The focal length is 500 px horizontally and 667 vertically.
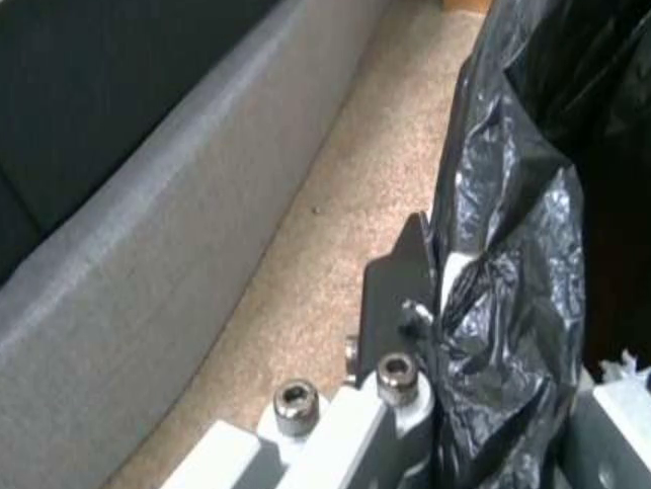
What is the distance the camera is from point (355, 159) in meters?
0.65

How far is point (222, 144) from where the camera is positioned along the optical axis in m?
0.47

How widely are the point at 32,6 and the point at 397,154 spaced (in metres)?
0.42

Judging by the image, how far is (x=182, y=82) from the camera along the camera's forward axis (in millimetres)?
441

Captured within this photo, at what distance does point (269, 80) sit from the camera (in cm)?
51.1

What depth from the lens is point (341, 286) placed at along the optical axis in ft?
1.76

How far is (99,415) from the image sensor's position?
1.397ft

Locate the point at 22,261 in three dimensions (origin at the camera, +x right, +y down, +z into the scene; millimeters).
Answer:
(-216, 9, 369)

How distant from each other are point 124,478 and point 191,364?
96 millimetres

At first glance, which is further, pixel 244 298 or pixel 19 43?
pixel 244 298

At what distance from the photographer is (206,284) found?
48.9 centimetres

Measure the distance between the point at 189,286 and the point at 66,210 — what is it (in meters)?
0.12

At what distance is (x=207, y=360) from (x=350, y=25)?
0.39 metres

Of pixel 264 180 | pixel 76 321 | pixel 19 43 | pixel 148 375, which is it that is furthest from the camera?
pixel 264 180

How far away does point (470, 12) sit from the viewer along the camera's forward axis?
2.637 feet

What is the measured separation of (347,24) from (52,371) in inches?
18.46

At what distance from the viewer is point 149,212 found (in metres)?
0.41

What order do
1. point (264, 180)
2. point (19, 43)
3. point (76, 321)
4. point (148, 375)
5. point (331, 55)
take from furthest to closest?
point (331, 55) → point (264, 180) → point (148, 375) → point (76, 321) → point (19, 43)

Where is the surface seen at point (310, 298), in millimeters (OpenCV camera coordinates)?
(-16, 44, 534)

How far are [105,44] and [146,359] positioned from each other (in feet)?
0.66

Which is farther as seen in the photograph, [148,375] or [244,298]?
[244,298]

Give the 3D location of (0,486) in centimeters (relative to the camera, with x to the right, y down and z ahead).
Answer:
(-24.3, 13.7, 38.5)

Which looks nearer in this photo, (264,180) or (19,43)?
(19,43)
